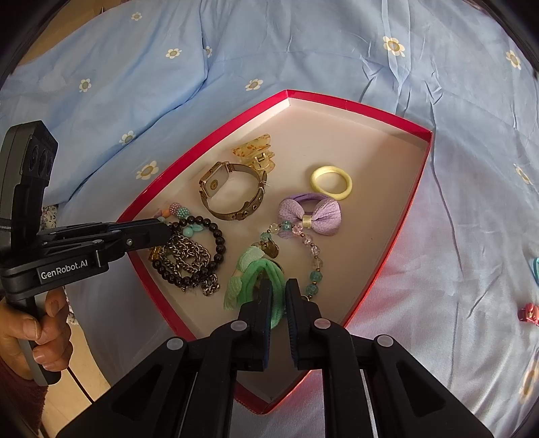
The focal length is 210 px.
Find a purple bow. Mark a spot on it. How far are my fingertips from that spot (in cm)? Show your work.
Where the fingertips would meet: at (275, 288), depth ≈ 12.9 cm
Purple bow: at (324, 221), depth ≈ 14.3 cm
Ahead = object depth - fingertip depth = 14.3 - 12.9 = 1.4 cm
Right of the fingertips ≈ 3.4 cm
Down from the fingertips ≈ -4.4 cm
Total distance = √(ahead² + right² + down²) = √(1.4² + 3.4² + (-4.4)²) = 5.7 cm
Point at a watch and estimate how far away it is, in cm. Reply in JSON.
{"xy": [216, 177], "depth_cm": 18.4}
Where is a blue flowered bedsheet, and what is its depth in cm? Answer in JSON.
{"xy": [150, 76], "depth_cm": 40.1}
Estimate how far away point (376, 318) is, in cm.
11.1
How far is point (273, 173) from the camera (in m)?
0.195
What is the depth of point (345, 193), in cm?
16.0
